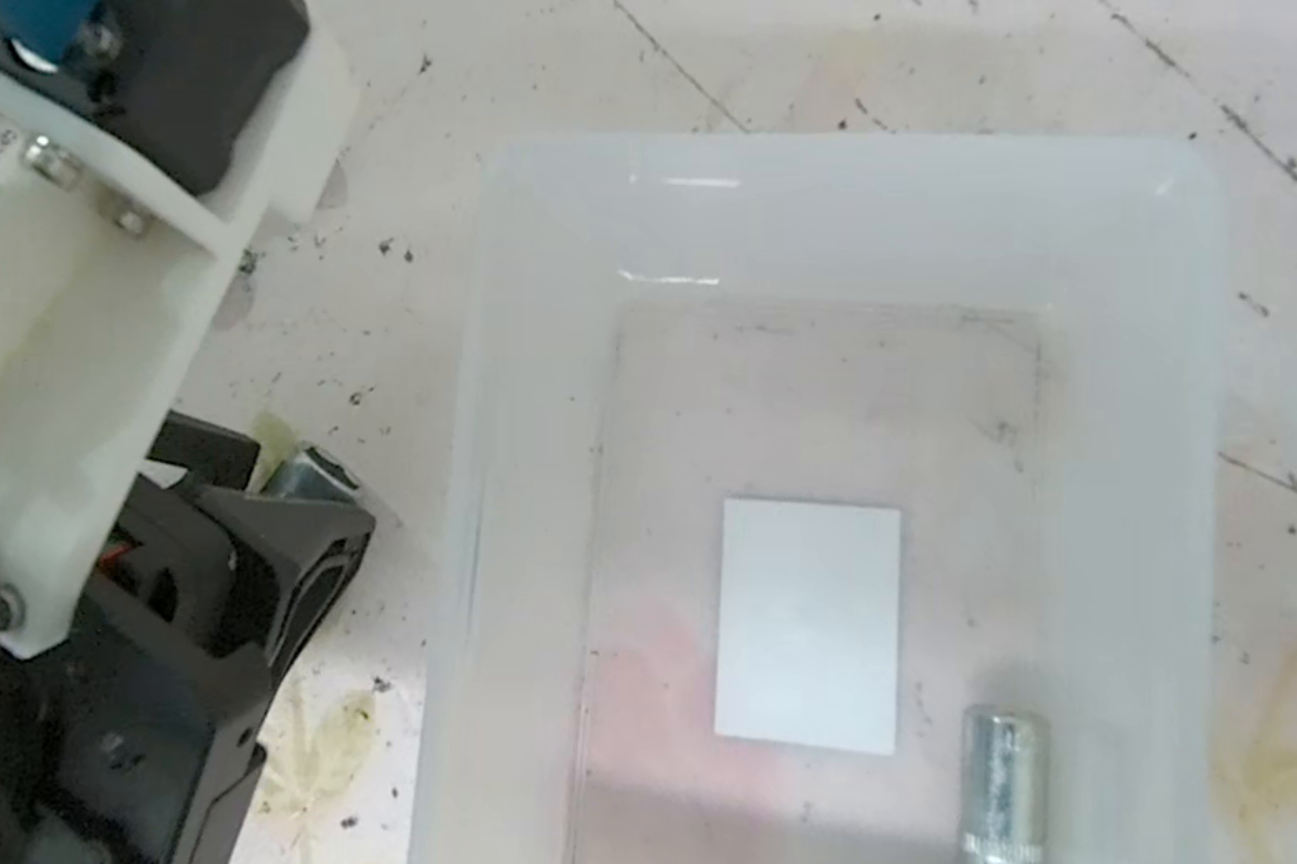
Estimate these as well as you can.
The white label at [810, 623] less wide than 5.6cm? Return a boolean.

True

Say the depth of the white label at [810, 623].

23.0cm

